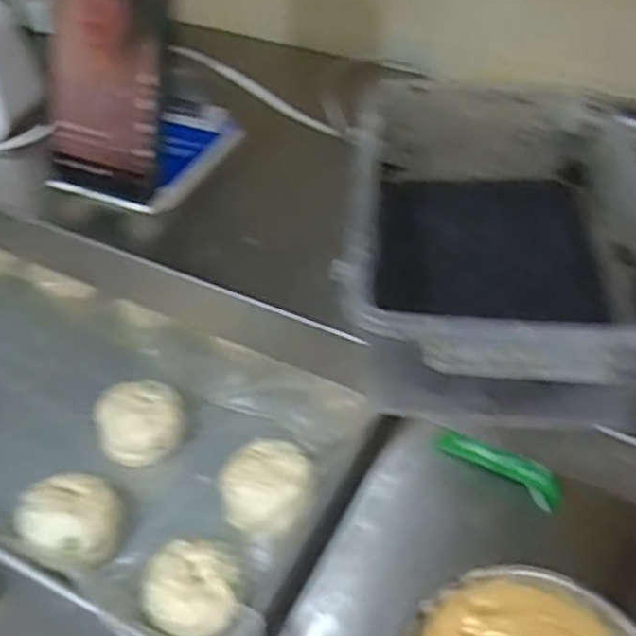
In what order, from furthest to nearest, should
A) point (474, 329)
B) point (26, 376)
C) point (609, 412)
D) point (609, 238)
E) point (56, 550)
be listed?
point (26, 376) → point (56, 550) → point (609, 238) → point (609, 412) → point (474, 329)

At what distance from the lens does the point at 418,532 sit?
0.72 meters

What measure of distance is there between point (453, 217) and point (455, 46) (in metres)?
0.25

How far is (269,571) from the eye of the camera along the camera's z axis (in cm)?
56.0

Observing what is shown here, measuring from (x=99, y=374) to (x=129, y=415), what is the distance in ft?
0.45

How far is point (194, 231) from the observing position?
43.6 cm

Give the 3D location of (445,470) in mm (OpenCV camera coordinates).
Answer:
(127, 153, 729)

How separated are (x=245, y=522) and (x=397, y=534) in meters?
0.21

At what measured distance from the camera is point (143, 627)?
506mm

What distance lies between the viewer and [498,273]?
39.0cm

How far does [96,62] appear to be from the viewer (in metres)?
0.41

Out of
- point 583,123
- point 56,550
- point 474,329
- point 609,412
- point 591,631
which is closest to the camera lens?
point 474,329

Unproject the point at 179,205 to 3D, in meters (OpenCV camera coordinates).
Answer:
(-0.086, -0.069, 0.446)

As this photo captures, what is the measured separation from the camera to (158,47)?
0.39 m

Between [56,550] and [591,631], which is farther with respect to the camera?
[56,550]

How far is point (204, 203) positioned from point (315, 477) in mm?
250

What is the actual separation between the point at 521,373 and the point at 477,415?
0.05 meters

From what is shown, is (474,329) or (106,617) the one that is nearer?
(474,329)

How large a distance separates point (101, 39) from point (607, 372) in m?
0.31

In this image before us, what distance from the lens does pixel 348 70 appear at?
54.6 centimetres

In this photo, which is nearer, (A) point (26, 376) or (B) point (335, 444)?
(B) point (335, 444)

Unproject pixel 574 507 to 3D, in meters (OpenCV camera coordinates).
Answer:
(0.235, 0.175, 0.672)

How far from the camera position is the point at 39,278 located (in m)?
0.81
